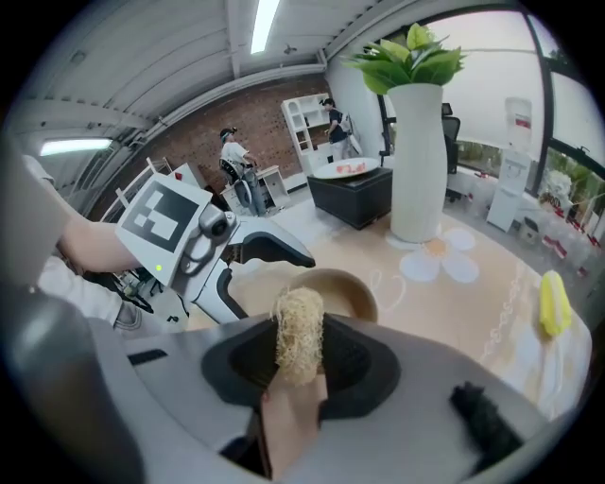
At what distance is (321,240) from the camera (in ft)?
0.99

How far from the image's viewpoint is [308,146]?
2.82m

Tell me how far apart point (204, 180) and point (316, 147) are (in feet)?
8.39

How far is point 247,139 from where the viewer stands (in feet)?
8.17

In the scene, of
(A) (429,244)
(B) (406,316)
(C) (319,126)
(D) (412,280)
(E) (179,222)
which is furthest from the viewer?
(C) (319,126)

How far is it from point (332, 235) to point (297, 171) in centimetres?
343.6

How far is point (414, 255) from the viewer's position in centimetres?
19.8

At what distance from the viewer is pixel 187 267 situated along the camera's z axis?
0.368ft

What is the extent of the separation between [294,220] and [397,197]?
27.9 cm

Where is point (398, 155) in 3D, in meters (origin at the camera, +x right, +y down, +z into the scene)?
(0.133, -0.127, 0.164)

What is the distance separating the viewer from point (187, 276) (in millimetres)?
115

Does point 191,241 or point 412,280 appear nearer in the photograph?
point 191,241

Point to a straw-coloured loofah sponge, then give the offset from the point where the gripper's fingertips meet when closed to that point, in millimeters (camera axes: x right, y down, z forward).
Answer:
(298,333), offset (3, 2, -28)

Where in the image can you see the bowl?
(333, 287)

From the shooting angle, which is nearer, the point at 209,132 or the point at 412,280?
the point at 412,280

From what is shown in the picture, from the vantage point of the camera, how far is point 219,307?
118 mm

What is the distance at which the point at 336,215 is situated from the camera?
339mm

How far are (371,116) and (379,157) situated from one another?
847mm

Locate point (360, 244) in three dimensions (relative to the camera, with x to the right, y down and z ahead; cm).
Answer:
(10.3, 0.1, 25.6)
